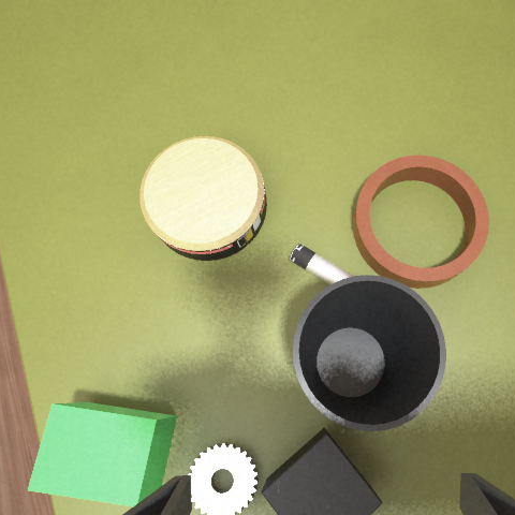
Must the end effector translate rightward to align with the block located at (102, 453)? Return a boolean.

False

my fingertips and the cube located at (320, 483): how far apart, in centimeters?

Approx. 17.6 cm

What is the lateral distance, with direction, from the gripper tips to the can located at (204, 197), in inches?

Left by 3.0 in

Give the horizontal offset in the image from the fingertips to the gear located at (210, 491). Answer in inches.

Left by 2.7 in

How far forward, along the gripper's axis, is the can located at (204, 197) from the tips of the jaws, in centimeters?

Approx. 22.8 cm

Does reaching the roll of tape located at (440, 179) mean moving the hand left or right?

Right

